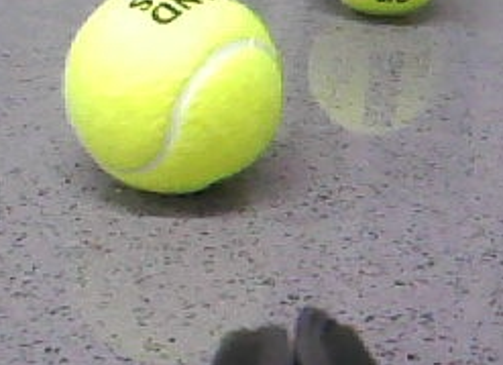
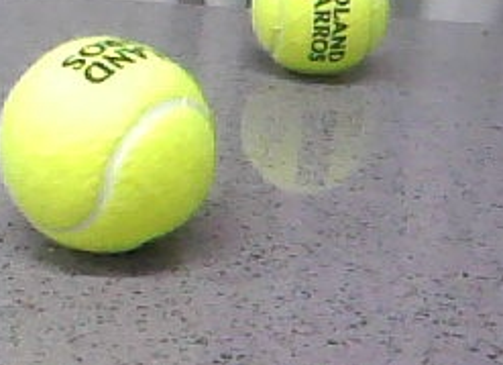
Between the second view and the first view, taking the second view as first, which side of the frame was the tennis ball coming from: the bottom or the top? the bottom
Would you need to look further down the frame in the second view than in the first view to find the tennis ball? yes
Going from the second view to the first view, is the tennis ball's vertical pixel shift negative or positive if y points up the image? positive
